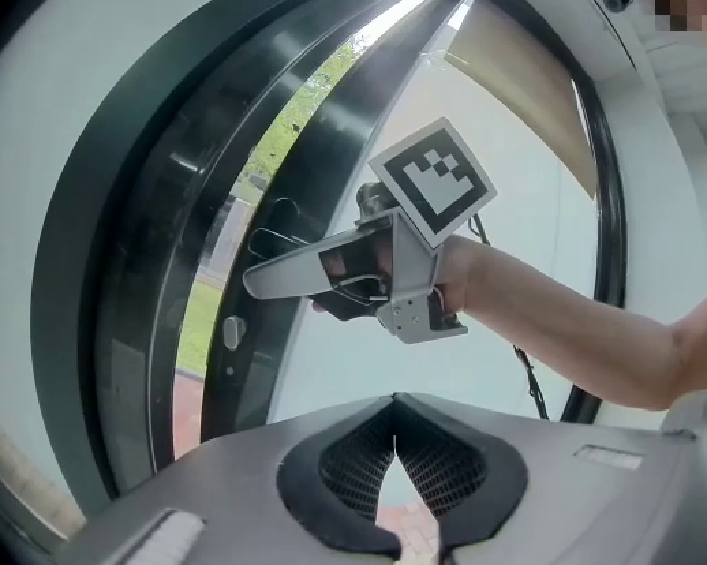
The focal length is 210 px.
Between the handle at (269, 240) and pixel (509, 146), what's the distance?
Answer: I'd say 427 mm.
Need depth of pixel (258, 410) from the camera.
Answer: The depth is 185 mm.
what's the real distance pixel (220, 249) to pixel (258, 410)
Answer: Around 158 mm.
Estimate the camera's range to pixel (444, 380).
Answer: It's about 236 mm away.
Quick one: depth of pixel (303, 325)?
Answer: Pixel (303, 325) sits about 201 mm away.
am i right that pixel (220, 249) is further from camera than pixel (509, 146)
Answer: no
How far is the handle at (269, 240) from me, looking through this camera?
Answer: Approximately 179 mm.
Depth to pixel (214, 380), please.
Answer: Around 173 mm.
